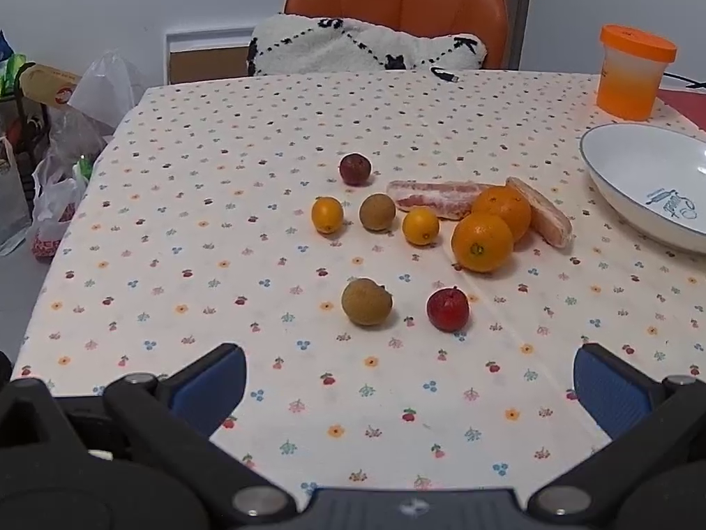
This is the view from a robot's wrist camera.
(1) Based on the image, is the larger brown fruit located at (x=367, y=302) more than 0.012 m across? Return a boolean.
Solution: true
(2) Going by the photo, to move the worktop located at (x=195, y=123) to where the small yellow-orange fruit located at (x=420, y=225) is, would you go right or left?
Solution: right
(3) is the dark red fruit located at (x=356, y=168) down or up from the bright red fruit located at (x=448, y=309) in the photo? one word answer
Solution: up
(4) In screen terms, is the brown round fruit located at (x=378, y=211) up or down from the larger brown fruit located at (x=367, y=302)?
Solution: up
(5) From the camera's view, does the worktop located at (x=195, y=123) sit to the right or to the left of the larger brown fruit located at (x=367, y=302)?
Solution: left
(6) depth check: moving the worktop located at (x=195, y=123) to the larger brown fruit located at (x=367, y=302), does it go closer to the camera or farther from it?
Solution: closer
